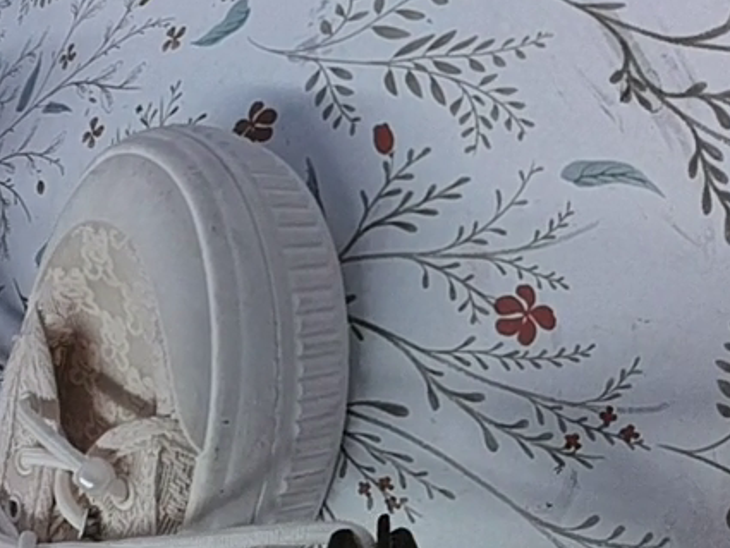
Between pixel column 186, row 169 and pixel column 320, row 7, the greater distance from the camera belongs to pixel column 320, row 7.
In camera coordinates, pixel column 243, row 365 has a depth of 119 mm.
The z-distance from the camera to pixel column 62, row 505 is 126 mm.
Along the camera's viewing axis, pixel column 344, row 85 is 169 mm out.
Looking through the camera, pixel column 435, row 466 is about 139 mm away.
The straight-line distance between pixel column 243, row 365 and pixel column 62, row 505 is 64 mm.
The estimated depth of pixel column 701, row 366 from the camera is 113 mm.
